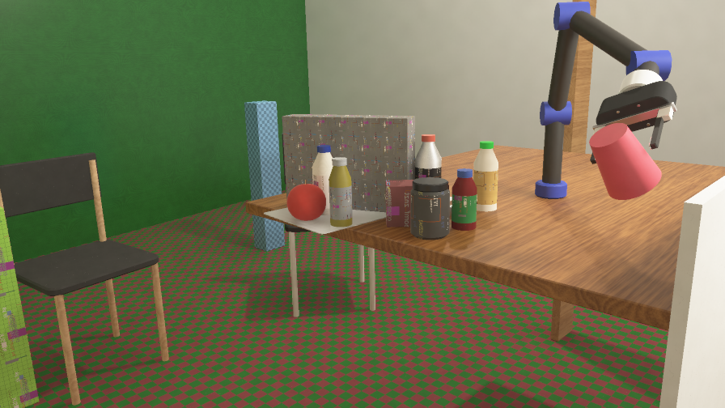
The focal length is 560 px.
In this image, the depth of the box at [357, 141] is roughly 1.2 metres.
From the viewpoint of this photo, the cup at [623, 163] is 0.8 metres away.
Between the jar at [430, 208] and the bottle at [464, 201], the distance is 0.1 metres.
The distance from the camera to the bottle at [464, 201] is 1.1 metres.
Between the jar at [430, 208] and the point at [91, 278], the more distant from the lens is the point at [91, 278].
From where the picture was taken, the point at [59, 172] is about 2.3 metres away.
The point at [379, 329] is at a depth of 2.6 metres.
The estimated depth of the point at [284, 347] from the camera is 2.5 metres.
